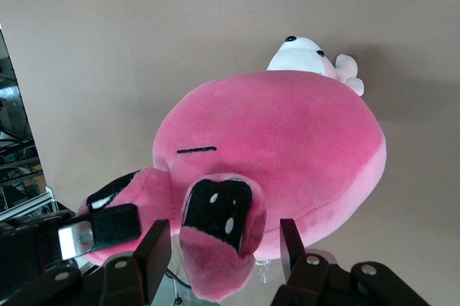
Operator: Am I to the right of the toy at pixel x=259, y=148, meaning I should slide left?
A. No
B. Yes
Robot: A.
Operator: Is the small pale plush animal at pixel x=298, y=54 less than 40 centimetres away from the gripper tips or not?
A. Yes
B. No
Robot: A.
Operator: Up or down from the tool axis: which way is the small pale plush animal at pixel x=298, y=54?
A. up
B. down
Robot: A.
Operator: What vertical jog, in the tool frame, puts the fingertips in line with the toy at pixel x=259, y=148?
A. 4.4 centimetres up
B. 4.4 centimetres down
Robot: A.
